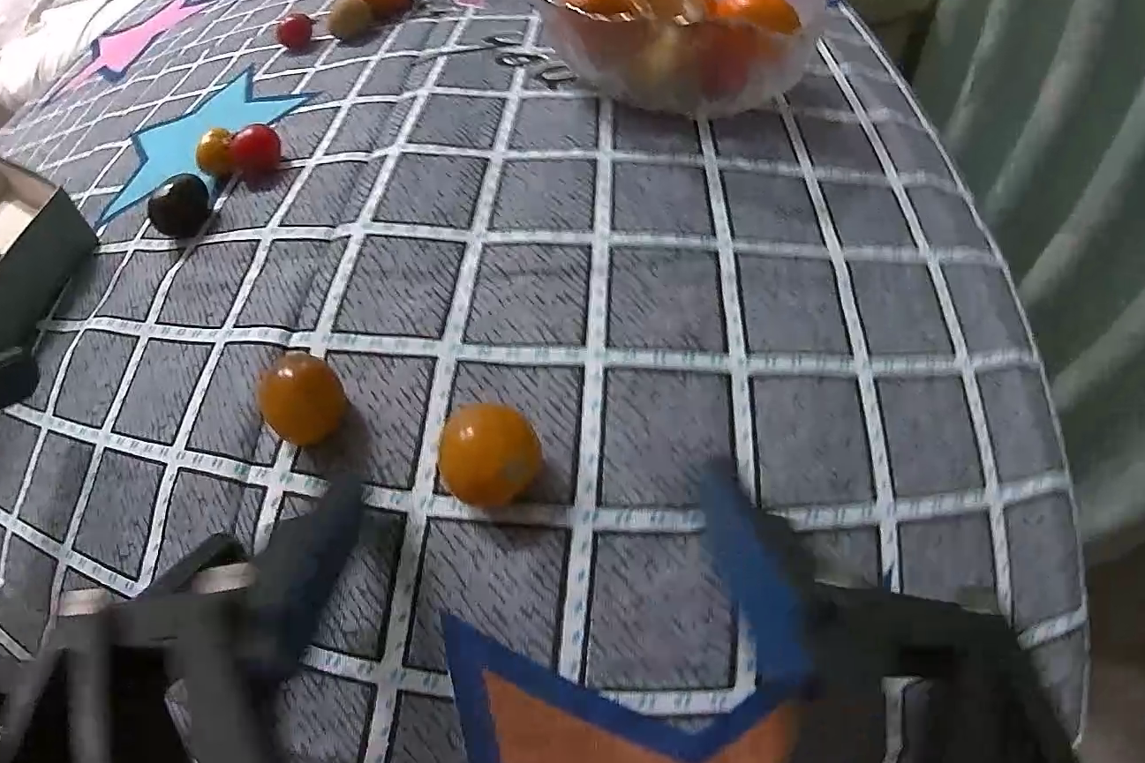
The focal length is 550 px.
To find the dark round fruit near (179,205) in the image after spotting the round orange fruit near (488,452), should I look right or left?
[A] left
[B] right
A
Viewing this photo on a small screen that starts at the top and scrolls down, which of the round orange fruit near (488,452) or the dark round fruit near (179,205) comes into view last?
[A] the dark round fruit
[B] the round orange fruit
B
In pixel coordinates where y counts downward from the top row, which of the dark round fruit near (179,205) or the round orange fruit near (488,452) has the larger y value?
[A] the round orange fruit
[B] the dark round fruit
A
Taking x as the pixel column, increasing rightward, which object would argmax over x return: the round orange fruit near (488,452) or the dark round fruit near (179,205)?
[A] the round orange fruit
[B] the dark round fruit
A
